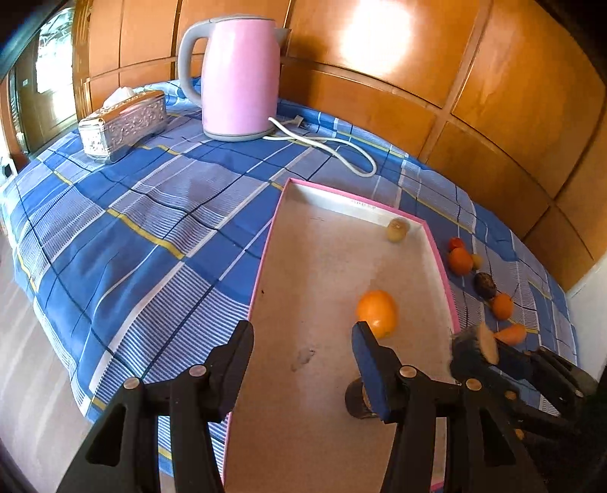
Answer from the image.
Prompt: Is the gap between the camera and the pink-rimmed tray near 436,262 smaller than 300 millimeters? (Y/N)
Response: Y

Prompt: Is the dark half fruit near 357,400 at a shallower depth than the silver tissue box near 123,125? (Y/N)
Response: Y

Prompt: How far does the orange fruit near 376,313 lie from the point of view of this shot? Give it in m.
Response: 0.169 meters

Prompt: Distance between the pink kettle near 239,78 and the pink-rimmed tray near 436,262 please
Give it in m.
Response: 0.393 meters

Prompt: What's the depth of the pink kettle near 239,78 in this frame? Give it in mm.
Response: 276 millimeters

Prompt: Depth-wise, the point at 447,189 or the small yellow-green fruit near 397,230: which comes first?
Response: The small yellow-green fruit near 397,230

